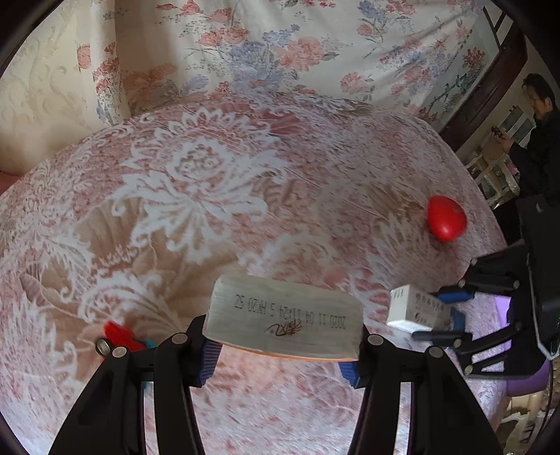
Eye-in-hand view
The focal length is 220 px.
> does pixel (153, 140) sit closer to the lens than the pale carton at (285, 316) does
No
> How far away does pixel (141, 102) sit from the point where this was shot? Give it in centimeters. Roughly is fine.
35
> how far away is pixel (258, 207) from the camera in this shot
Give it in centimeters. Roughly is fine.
19
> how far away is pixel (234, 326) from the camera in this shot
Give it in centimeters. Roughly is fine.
6
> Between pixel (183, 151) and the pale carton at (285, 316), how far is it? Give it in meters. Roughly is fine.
0.20
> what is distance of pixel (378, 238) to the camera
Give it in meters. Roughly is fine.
0.20
